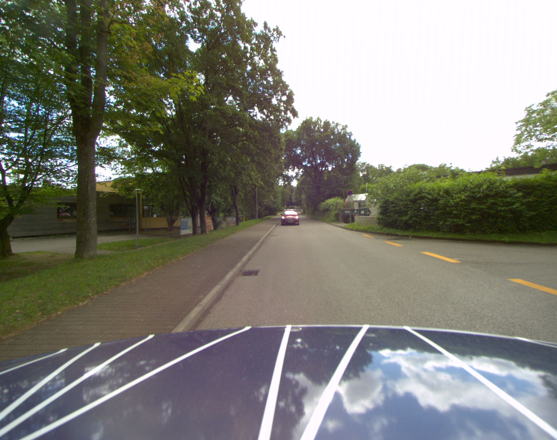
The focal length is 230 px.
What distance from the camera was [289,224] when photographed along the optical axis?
2519 centimetres

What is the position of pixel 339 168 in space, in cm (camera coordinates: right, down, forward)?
(1150, -967, 4196)

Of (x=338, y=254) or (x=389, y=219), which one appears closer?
(x=338, y=254)

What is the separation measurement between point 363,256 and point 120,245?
639 inches

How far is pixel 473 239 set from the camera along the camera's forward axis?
964cm

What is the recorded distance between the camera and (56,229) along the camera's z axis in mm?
20164

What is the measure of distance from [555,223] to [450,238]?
3.55 meters

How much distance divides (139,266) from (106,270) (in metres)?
0.65

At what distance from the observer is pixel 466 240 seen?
9.77 metres

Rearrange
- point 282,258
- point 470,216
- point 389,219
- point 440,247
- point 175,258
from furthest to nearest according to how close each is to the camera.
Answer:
1. point 389,219
2. point 470,216
3. point 440,247
4. point 282,258
5. point 175,258

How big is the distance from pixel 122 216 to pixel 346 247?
2491 cm

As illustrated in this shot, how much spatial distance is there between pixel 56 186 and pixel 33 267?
3951mm

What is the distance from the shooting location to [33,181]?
11.8m

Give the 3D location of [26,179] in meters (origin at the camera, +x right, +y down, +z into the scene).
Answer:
(-12.21, -2.00, 11.70)

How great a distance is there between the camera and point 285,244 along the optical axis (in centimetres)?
1136

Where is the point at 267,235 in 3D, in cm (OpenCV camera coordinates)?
(-63, 94, 1435)

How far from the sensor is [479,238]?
964 centimetres

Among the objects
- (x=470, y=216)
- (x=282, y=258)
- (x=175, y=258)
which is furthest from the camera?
(x=470, y=216)

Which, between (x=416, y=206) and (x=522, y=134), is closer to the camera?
(x=416, y=206)

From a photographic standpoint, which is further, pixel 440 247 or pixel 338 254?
pixel 440 247

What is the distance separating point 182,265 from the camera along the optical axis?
6.88 metres

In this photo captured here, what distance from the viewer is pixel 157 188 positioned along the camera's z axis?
55.4 feet

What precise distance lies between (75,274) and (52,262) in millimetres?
8626
